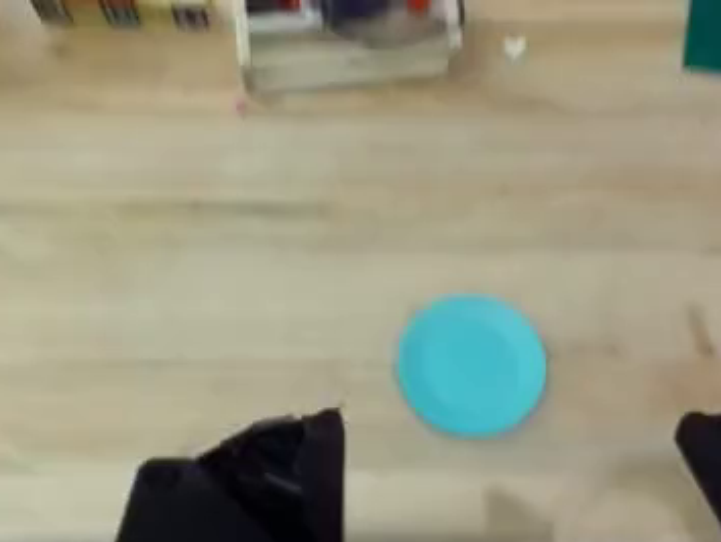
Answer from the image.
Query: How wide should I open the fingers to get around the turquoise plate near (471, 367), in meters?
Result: 0.115 m
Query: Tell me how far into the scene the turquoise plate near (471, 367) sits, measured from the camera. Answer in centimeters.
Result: 57.7 cm
